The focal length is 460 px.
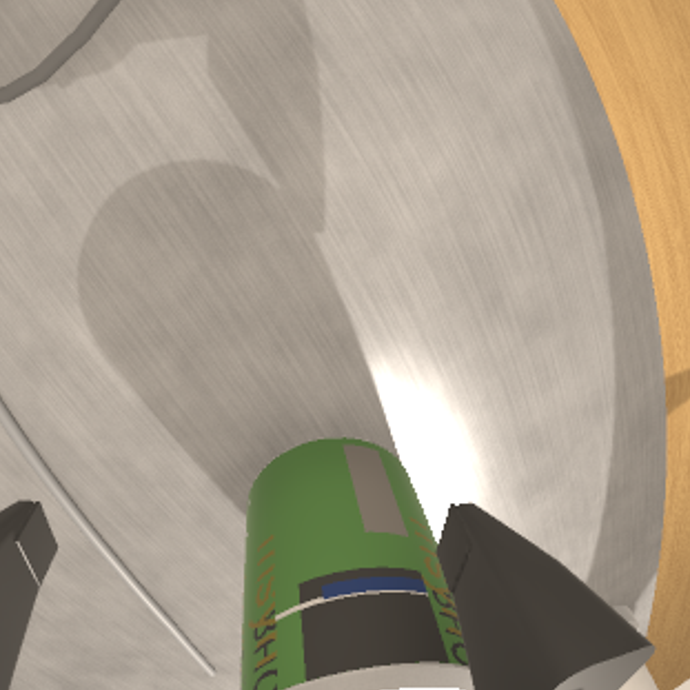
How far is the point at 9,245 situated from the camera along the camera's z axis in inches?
5.28

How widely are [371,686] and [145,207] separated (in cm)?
15.6

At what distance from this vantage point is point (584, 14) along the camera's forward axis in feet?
2.266

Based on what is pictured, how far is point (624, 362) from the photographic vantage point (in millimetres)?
196

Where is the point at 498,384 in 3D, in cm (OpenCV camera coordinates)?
(6.5, 1.6, 18.8)

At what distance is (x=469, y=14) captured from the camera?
0.437 feet

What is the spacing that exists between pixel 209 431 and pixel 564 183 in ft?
0.568

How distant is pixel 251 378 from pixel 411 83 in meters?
0.122

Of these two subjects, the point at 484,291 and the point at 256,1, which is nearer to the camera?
the point at 256,1

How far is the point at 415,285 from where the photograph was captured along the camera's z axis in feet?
0.547

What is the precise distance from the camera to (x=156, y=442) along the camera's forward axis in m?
0.173

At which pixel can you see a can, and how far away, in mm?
(347, 606), 103 mm

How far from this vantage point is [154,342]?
0.518 ft

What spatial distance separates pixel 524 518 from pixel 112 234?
9.23 inches

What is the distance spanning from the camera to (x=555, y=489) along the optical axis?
0.715ft

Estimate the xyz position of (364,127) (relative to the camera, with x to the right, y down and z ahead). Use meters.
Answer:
(0.009, -0.073, 0.144)
